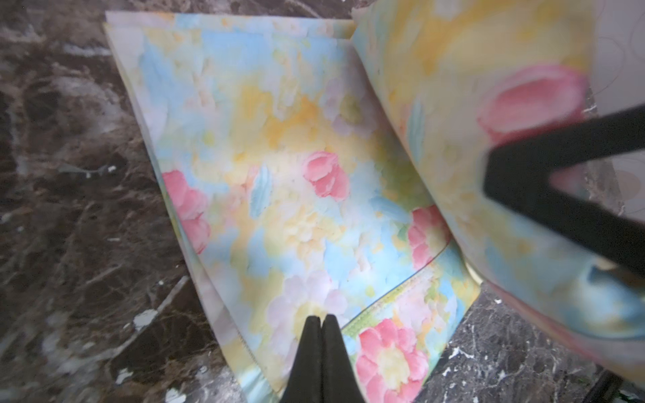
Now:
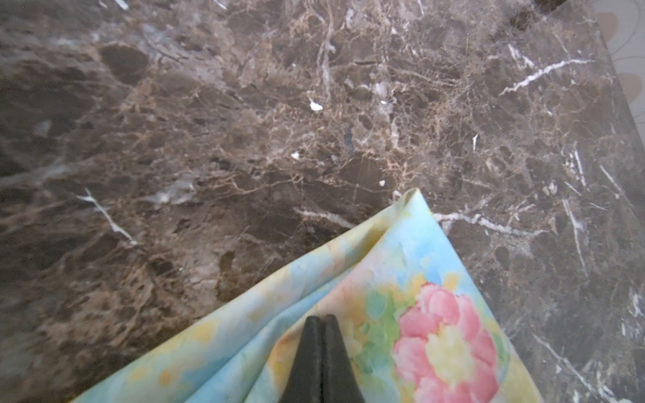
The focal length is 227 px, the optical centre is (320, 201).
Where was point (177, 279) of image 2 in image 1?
[205, 5]
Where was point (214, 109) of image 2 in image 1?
out of view
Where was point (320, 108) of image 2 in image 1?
out of view
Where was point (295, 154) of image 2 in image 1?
out of view
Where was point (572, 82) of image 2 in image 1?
out of view
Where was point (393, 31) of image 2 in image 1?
out of view
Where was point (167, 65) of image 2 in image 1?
out of view
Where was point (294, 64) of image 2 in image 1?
out of view
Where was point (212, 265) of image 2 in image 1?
[225, 5]
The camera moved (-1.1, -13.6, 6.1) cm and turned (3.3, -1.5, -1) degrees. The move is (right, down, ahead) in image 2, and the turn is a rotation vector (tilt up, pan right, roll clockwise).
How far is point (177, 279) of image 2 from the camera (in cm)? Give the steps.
Match in image 1: (205, 5)
Lens distortion: small, but non-square pixels can throw off triangulation
Depth ≈ 8.9 cm
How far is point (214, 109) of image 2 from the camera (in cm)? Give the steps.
Match in image 1: out of view, so can't triangulate
Depth ≈ 10.6 cm
